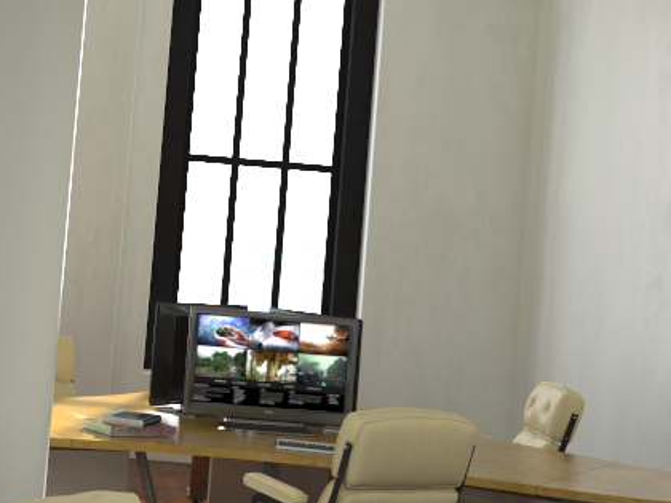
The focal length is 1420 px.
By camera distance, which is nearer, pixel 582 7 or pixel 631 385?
pixel 631 385

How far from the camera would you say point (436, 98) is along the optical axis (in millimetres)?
11000

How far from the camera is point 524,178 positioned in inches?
438

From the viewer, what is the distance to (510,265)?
11099 mm

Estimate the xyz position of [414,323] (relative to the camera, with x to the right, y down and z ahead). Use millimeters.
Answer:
(560, 531, 10965)

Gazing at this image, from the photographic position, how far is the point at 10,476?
13.1 feet

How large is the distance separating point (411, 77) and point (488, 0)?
0.83m

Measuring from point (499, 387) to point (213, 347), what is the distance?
4.76 m

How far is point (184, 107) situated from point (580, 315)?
3.26m

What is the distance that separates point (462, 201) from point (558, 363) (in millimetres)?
1518

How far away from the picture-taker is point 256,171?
61.7ft

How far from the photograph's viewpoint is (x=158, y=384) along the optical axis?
273 inches

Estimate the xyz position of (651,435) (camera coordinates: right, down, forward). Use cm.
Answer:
(174, 103, 862)

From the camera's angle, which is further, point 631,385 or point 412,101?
point 412,101

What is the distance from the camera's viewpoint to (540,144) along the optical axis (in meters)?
10.9

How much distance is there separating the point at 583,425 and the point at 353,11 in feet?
11.8

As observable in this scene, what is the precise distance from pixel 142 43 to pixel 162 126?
65 cm

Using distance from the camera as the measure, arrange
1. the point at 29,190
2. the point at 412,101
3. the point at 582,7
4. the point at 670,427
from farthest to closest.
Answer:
the point at 412,101
the point at 582,7
the point at 670,427
the point at 29,190

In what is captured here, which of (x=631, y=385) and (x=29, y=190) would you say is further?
(x=631, y=385)

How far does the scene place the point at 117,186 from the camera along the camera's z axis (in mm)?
10312

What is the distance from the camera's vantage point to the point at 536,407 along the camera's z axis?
792 cm

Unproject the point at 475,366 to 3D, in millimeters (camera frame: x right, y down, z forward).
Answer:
(1002, 850, 11047)

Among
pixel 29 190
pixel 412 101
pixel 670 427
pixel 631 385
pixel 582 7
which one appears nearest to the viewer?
pixel 29 190
